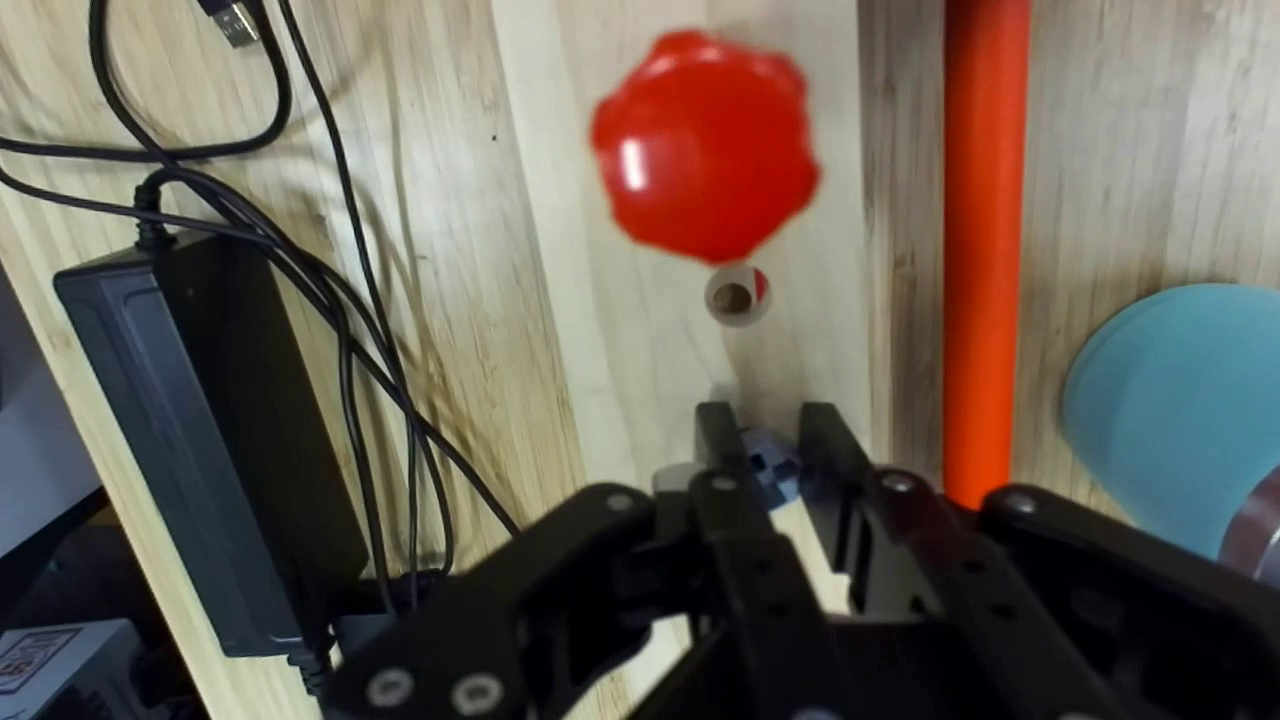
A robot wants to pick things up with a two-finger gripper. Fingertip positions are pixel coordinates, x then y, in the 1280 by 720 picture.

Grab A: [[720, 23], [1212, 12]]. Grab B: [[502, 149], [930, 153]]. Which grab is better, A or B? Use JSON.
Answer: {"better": "B", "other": "finger_hits_object"}

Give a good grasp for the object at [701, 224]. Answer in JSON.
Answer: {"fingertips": [[556, 109], [863, 178]]}

